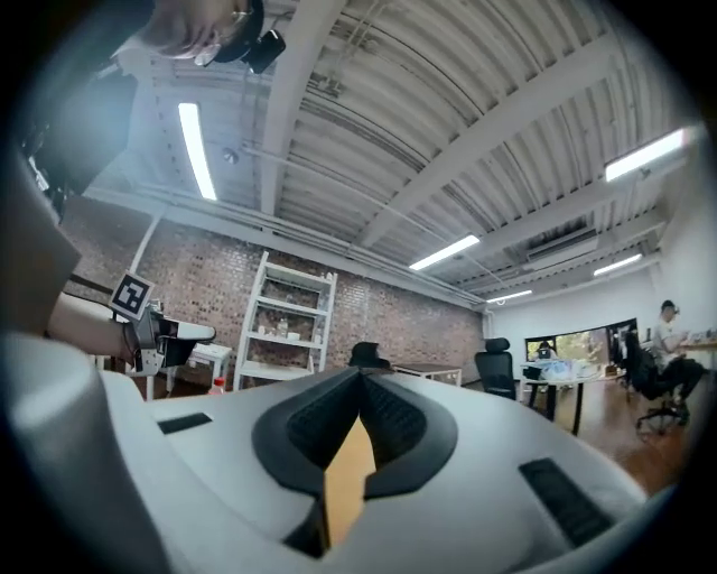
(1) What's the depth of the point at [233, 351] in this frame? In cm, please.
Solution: Roughly 168.8 cm.
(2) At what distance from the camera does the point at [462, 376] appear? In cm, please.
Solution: I'd estimate 332.5 cm.
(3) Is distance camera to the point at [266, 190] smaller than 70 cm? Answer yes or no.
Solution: No
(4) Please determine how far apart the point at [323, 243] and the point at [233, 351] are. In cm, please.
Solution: Just about 179.5 cm.
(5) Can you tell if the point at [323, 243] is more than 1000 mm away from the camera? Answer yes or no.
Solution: Yes
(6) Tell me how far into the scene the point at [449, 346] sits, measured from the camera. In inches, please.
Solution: About 132.1 in.
